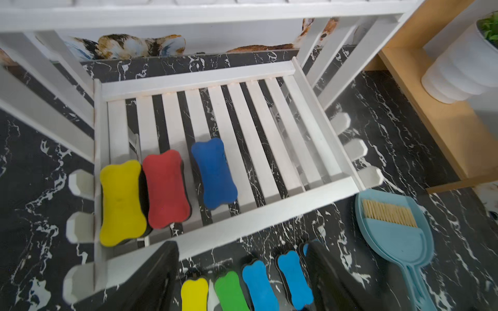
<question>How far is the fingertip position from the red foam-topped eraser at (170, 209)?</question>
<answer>Distance is 3.8 inches.</answer>
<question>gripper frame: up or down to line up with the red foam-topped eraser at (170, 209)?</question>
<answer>It's down in the gripper's frame.</answer>
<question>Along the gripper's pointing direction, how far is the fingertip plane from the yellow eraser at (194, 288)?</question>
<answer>Approximately 3.1 inches.</answer>
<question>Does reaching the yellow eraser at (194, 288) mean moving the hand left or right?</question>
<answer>Left, I think.</answer>
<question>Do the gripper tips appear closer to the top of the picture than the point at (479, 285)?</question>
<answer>Yes.</answer>
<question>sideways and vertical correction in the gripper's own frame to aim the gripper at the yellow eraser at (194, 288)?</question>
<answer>Shift 2.8 inches left and 7.6 inches down.</answer>
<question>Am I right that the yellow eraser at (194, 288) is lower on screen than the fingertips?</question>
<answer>Yes.</answer>
